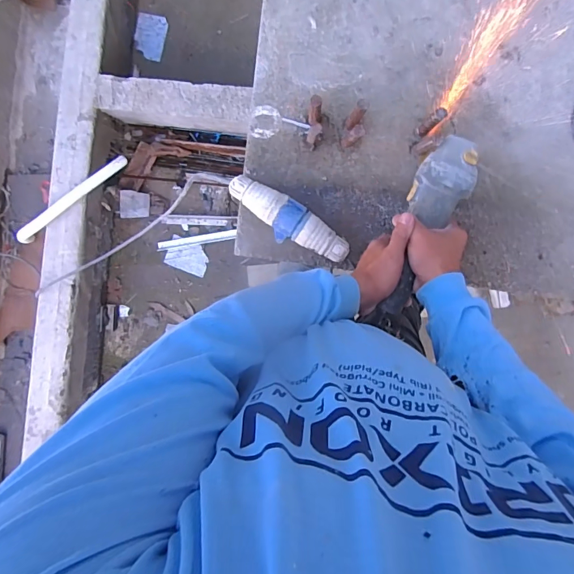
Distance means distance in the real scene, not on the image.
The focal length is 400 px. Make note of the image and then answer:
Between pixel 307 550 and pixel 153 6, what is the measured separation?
1549 millimetres

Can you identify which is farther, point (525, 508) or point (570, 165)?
point (570, 165)

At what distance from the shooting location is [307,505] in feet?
0.65

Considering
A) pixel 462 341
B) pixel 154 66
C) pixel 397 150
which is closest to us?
pixel 462 341

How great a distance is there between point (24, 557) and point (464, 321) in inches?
16.91

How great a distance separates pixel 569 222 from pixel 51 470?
2.247ft

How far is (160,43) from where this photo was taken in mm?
1240

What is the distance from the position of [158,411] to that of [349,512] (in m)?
0.11

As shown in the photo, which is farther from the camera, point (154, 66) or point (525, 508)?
point (154, 66)

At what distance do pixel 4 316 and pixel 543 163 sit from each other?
5.449 ft

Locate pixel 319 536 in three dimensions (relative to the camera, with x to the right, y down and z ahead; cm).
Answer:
(1.3, 10.4, 18.7)

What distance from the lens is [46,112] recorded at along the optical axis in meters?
1.32

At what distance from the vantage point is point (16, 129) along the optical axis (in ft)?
4.28

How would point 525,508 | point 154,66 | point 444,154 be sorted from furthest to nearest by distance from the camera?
point 154,66
point 444,154
point 525,508

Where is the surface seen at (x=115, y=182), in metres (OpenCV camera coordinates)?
(-0.573, -0.356, 1.274)

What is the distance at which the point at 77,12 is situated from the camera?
1048 millimetres

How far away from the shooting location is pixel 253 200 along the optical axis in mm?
576

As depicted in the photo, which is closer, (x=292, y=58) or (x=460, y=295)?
(x=460, y=295)

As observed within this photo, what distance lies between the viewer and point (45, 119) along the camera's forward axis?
4.339 feet

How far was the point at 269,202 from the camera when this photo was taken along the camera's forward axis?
0.57m

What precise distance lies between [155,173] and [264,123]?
834 mm

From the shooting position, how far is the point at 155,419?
9.25 inches

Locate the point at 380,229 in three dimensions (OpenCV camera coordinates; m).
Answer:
(0.143, -0.094, 0.616)
